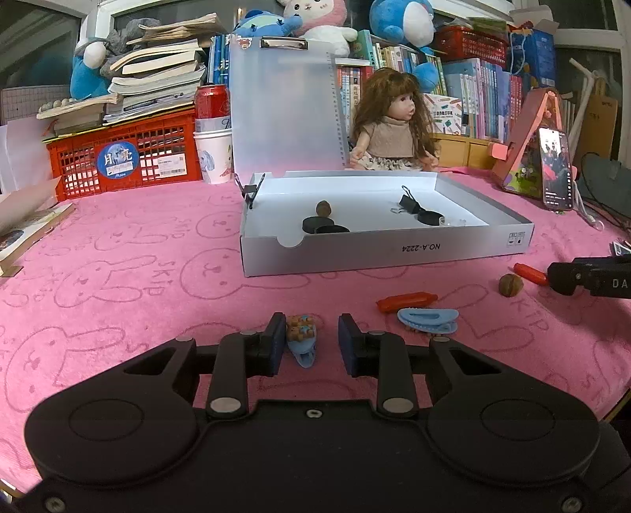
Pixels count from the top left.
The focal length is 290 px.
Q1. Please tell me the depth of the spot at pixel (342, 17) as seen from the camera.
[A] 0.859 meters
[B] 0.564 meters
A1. B

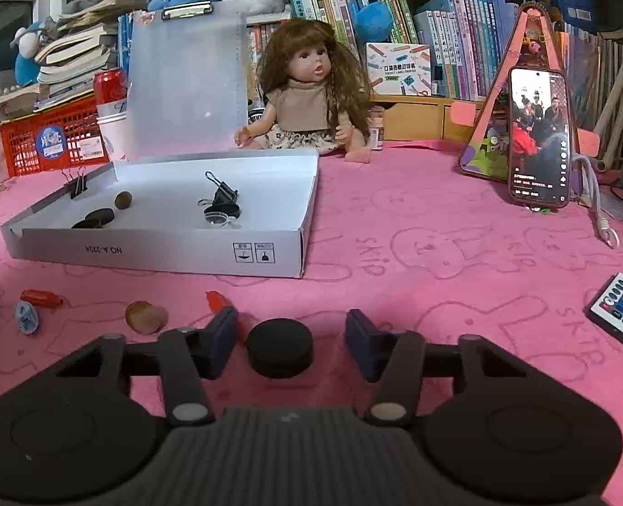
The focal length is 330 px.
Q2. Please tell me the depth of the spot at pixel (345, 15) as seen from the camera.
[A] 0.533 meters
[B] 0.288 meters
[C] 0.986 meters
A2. A

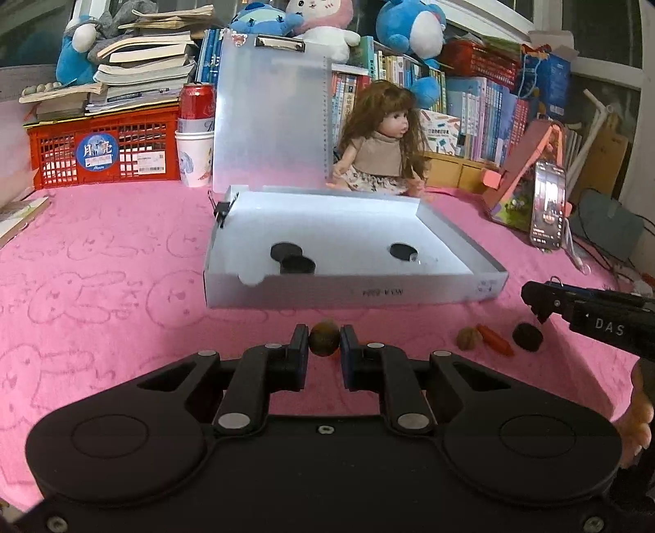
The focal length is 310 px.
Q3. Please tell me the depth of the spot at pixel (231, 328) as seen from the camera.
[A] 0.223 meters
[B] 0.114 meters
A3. A

